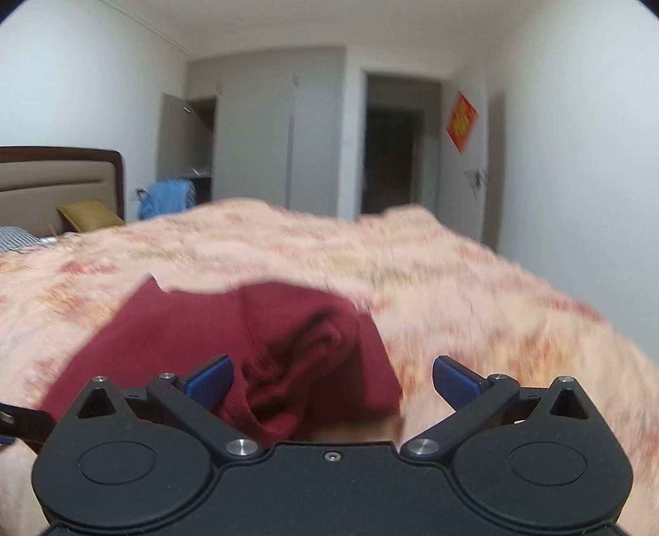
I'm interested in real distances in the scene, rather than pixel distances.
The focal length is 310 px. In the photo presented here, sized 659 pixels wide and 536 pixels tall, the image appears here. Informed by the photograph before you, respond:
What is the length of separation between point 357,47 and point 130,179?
2.560 meters

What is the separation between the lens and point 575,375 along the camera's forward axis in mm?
235

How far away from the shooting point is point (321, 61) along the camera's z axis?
253.9cm

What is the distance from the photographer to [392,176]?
4315mm

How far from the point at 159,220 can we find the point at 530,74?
273.3 centimetres

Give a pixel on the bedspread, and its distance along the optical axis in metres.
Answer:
(474,289), 0.487 metres

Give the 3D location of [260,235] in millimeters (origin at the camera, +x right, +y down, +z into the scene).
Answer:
(-265, -175, 1078)

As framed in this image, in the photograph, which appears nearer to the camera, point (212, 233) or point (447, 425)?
point (447, 425)

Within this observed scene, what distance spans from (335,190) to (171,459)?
302.5 cm

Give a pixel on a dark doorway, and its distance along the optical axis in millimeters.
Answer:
(391,157), 4235 millimeters

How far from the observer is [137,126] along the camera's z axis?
84.29 inches

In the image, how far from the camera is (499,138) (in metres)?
2.252

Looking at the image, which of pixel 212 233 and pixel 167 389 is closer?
pixel 167 389

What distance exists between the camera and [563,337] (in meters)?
0.305

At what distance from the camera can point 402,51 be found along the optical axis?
2444 mm

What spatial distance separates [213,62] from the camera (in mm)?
2562

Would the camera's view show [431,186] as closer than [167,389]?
No

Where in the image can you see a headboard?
[54, 177]

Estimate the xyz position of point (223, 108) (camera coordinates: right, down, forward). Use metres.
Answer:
(-1.172, -1.851, 2.715)

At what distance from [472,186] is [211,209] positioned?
6.329 ft
